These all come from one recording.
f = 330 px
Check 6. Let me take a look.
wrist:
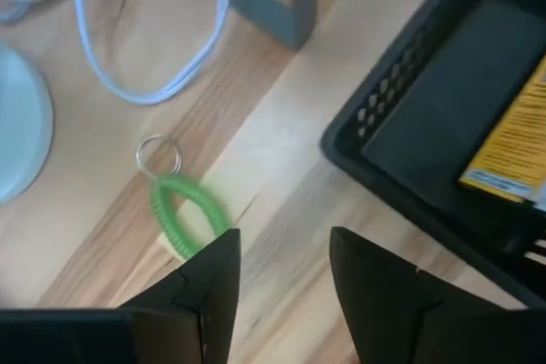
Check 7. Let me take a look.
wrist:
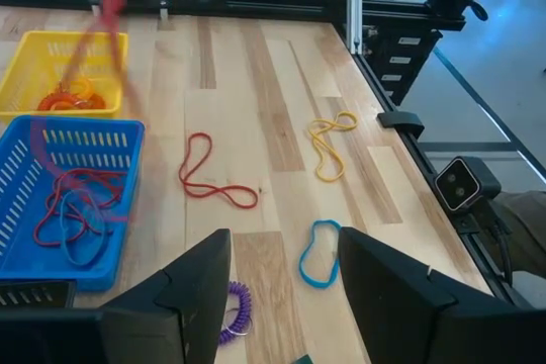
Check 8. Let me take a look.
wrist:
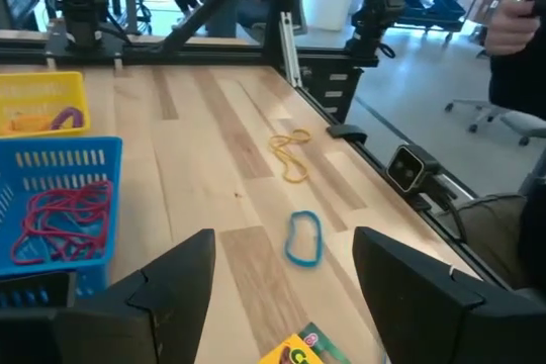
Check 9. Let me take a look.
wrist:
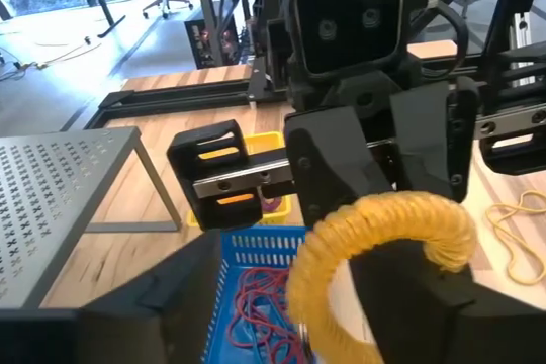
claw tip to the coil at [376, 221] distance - 39 mm
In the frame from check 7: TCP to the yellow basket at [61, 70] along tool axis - 332 mm
